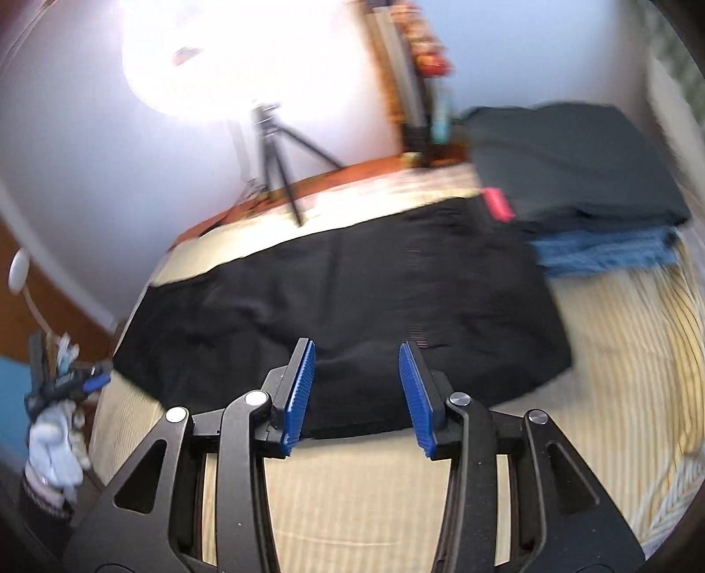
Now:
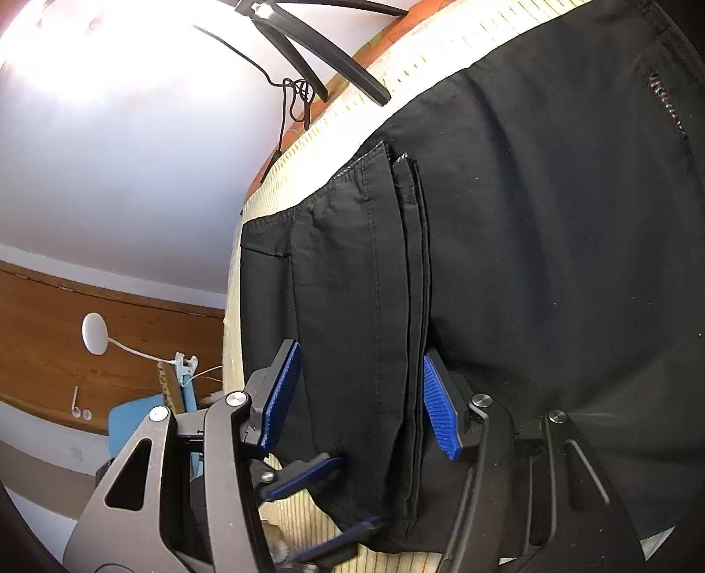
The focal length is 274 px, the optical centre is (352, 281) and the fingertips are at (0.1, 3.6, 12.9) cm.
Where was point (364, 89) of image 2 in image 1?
[293, 210]
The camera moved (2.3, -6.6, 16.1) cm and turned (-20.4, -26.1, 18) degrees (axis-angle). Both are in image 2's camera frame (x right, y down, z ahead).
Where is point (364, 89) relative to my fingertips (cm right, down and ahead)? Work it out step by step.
Same point in image 1: (293, 210)
Lens distortion: too large to triangulate
Estimated depth ~ 18.8 cm
Right of the camera ~ 0.9 cm
Down from the camera ~ -16.0 cm
Offset = (right, down, depth) - fingertips = (0.9, -16.0, 18.8) - (0.1, 3.6, 12.9) = (0.8, -19.6, 5.9) cm
Between the fingers? no
